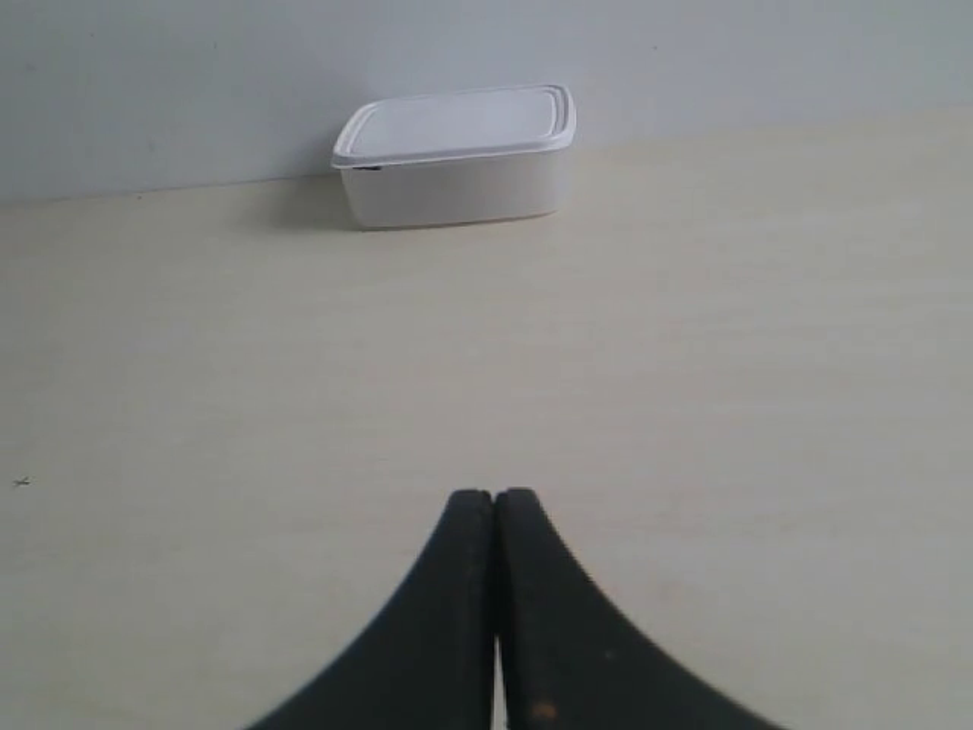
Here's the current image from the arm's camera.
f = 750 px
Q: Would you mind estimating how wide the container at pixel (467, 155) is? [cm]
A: about 17.2 cm
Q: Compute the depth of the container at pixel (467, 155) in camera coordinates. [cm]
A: about 55.0 cm
